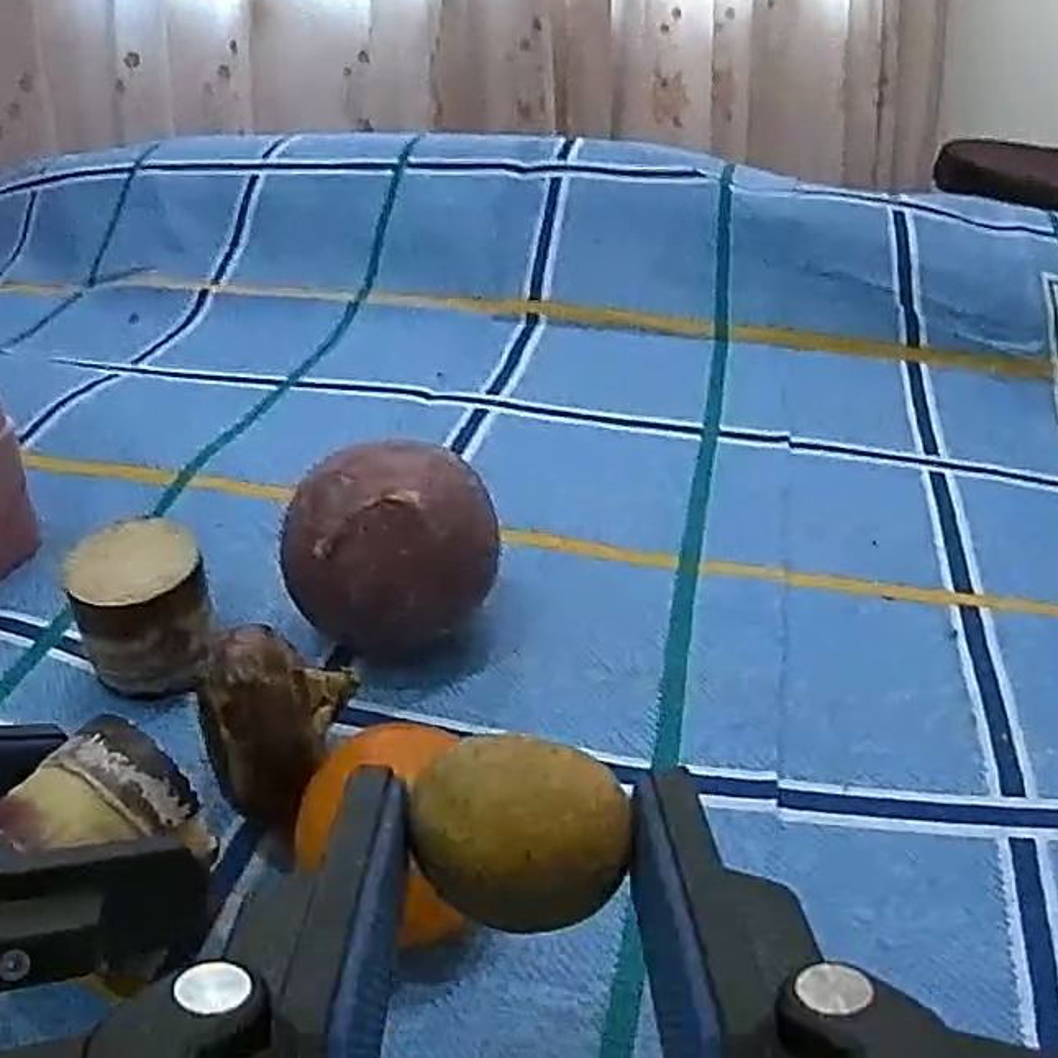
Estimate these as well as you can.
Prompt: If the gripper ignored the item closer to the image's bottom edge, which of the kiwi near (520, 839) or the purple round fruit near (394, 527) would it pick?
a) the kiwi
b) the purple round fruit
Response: b

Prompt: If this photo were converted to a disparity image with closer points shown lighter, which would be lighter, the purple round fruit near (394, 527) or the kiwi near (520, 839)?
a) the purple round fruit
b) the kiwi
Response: b

